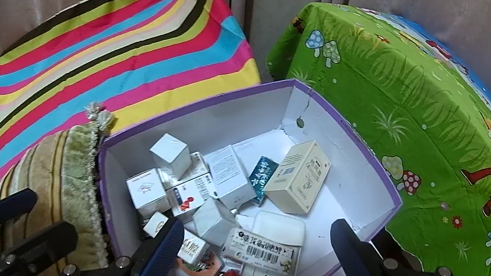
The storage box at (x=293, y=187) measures 68 mm across.
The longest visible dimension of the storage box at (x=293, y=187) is 104 mm.
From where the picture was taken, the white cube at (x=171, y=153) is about 240 mm away.
